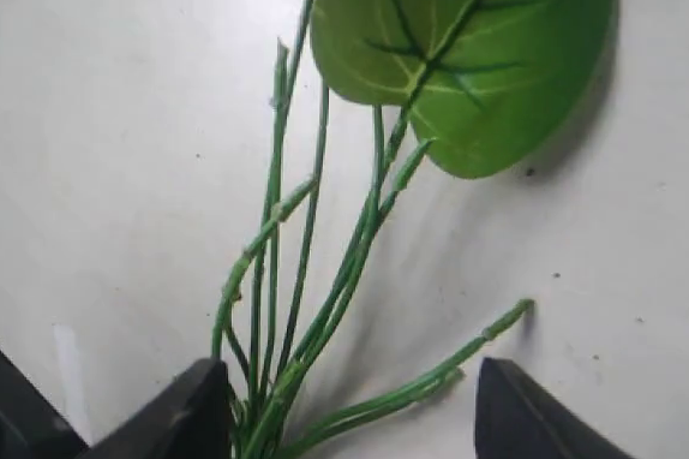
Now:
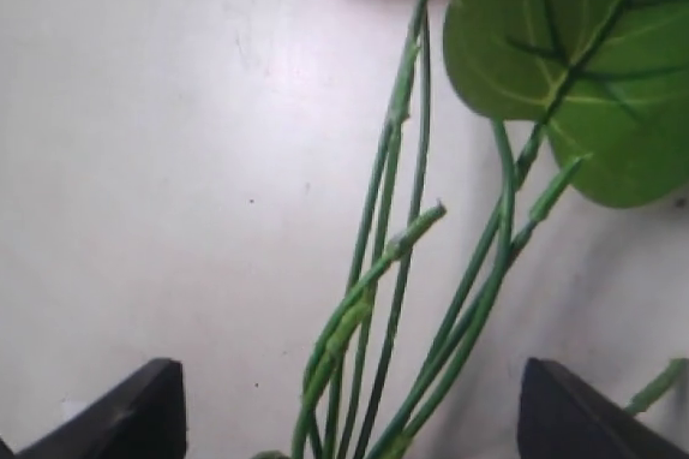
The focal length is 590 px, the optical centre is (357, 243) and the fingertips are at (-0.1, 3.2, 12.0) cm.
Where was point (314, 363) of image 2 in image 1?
[224, 308]
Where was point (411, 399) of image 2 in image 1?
[310, 334]
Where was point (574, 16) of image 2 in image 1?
[425, 20]
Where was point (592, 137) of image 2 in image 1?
[443, 121]
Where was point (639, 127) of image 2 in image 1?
[481, 113]
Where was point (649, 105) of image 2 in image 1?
[491, 94]
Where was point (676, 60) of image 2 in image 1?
[513, 57]
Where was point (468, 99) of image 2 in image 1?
[338, 89]
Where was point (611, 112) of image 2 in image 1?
[459, 100]
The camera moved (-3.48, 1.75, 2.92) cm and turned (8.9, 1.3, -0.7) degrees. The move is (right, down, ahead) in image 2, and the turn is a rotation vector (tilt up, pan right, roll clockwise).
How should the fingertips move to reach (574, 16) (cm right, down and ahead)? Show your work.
Same point in image 1: (425, 20)
Lens distortion: small
With the camera's turn undone = (425, 20) rotated by (-8.9, -1.3, 0.7) degrees = (411, 121)
Disparity in x = 411 − 574 = -163 px
Pixels from centre = 411 − 357 = 54 px
Depth = (focal length × move right − pixels from centre × move ahead) / disparity = (590 × (-3.48) − 54 × 2.92) / (-163) = (-2053.2 − 157.68) / (-163) = -2210.88 / (-163) = 13.6 cm
Right of the camera = (x − centre x) × depth / focal length = (574 − 357) × 13.6 / 590 = 5.0 cm
Down from the camera = (y − centre y) × depth / focal length = (16 − 243) × 13.6 / 590 = -5.2 cm
From the fingertips = (right, down, depth) − fingertips = (5.0, -5.2, 13.6) − (-0.1, 3.2, 12.0) = (5.1, -8.4, 1.6) cm
Between the fingers? no
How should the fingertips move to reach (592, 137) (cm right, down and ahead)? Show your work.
Same point in image 1: (443, 121)
Lens distortion: small
With the camera's turn undone = (443, 121) rotated by (-8.9, -1.3, 0.7) degrees = (429, 215)
Disparity in x = 429 − 592 = -163 px
Pixels from centre = 429 − 357 = 72 px
Depth = (focal length × move right − pixels from centre × move ahead) / disparity = (590 × (-3.48) − 72 × 2.92) / (-163) = (-2053.2 − 210.24) / (-163) = -2263.44 / (-163) = 13.9 cm
Right of the camera = (x − centre x) × depth / focal length = (592 − 357) × 13.9 / 590 = 5.5 cm
Down from the camera = (y − centre y) × depth / focal length = (137 − 243) × 13.9 / 590 = -2.5 cm
From the fingertips = (right, down, depth) − fingertips = (5.5, -2.5, 13.9) − (-0.1, 3.2, 12.0) = (5.6, -5.7, 1.9) cm
Between the fingers? no
